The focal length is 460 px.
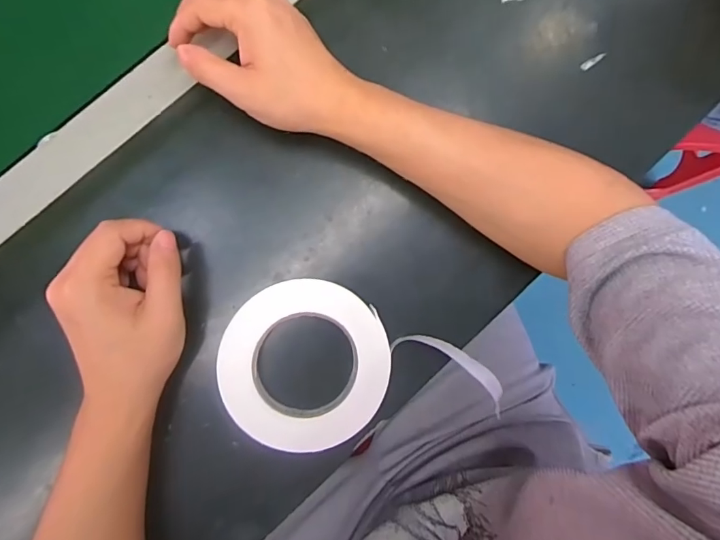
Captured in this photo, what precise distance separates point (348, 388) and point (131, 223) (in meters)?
0.201

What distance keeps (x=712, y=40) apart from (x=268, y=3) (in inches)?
15.41

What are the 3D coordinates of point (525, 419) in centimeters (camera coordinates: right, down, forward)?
(19.3, 17.4, 54.3)

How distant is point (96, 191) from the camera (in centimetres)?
36.4

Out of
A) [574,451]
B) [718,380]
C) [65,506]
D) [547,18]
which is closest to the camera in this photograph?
[718,380]

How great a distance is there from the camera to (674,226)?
311mm

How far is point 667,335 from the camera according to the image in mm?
275

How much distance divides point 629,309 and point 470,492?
22.2 cm

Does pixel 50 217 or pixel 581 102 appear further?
pixel 581 102

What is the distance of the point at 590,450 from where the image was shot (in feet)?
1.803

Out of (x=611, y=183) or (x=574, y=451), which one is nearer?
(x=611, y=183)

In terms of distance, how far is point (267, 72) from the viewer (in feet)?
1.028

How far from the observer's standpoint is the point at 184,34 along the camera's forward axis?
13.01 inches

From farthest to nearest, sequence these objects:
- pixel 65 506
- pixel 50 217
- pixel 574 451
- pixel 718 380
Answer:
pixel 574 451
pixel 50 217
pixel 65 506
pixel 718 380

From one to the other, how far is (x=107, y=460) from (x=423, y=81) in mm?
377

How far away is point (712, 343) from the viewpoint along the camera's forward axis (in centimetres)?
25.5

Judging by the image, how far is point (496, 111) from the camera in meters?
0.408

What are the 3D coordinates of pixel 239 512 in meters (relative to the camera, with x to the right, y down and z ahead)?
(-0.096, 0.192, 0.368)

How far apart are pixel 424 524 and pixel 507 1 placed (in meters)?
0.467

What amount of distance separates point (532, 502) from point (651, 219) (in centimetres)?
22.3

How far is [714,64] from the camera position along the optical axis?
41.4 centimetres

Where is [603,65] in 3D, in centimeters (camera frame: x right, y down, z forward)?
(21.6, -18.1, 41.1)

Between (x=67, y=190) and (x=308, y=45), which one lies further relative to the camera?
(x=67, y=190)
